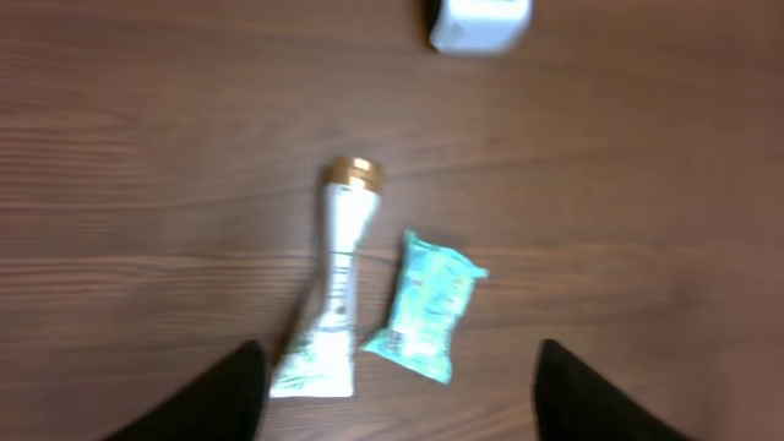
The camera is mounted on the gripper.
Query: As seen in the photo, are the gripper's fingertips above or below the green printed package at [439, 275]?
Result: below
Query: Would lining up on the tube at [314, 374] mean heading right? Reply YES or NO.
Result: NO
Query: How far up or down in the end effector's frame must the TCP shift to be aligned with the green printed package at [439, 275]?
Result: down 0.139 metres
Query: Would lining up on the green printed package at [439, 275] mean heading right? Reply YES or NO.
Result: YES
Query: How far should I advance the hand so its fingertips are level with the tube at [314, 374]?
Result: ~0.169 metres
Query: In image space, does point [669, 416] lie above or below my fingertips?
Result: below
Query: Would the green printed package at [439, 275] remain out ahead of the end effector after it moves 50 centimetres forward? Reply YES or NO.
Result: NO
